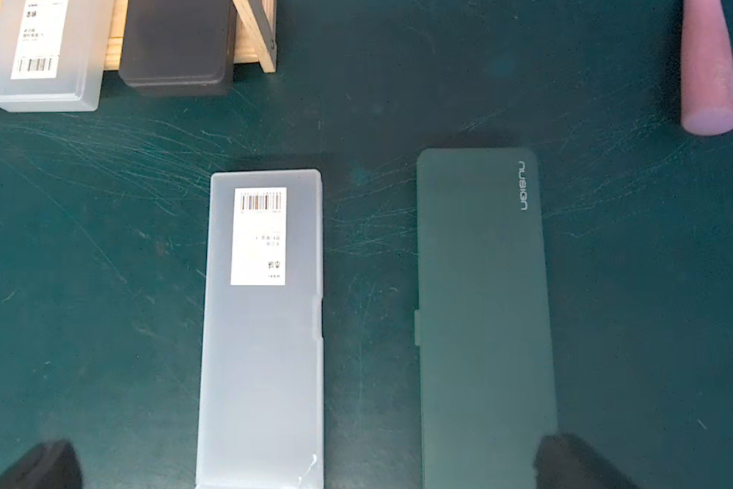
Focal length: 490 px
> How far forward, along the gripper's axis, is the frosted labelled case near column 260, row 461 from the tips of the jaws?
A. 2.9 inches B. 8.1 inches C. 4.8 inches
C
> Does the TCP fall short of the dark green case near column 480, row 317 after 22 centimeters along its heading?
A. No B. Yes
A
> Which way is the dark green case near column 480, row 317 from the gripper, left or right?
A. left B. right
B
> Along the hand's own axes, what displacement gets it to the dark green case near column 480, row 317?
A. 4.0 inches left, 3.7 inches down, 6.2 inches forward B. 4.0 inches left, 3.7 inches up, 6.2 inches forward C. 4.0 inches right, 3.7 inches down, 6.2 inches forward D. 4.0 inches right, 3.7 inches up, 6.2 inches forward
C
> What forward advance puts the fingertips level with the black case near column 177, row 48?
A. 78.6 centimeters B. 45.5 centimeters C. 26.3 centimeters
C
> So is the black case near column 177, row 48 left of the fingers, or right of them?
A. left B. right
A
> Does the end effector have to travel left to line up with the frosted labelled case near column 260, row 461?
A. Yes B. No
A
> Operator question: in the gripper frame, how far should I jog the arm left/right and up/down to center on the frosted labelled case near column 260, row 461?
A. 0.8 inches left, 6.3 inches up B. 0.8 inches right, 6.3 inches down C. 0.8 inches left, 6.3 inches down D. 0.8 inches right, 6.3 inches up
C
